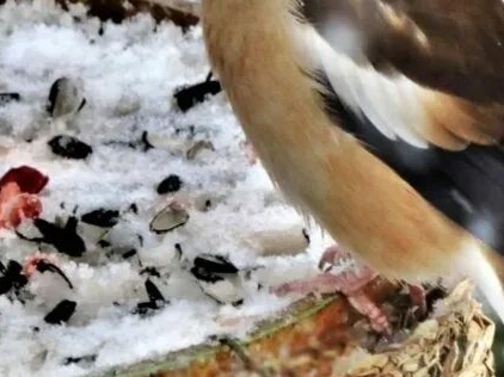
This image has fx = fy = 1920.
* **measured depth of the black seed husk at (x=59, y=236):** 43.0 centimeters.
* **true distance the hawfinch bird at (x=383, y=68) to the black seed husk at (x=59, y=236):** 8.3 centimeters.
* **the spot at pixel (x=454, y=17) to the spot at pixel (x=93, y=170) dist:** 9.6 centimeters.
* **measured depth of the spot at pixel (x=471, y=12):** 42.4 centimeters.
* **the spot at pixel (x=93, y=170) rearward offset from the spot at pixel (x=308, y=328):** 7.0 centimeters.
* **the hawfinch bird distance from lens:** 41.2 centimeters.
* **the spot at pixel (x=454, y=17) distance from lens:** 42.0 centimeters.
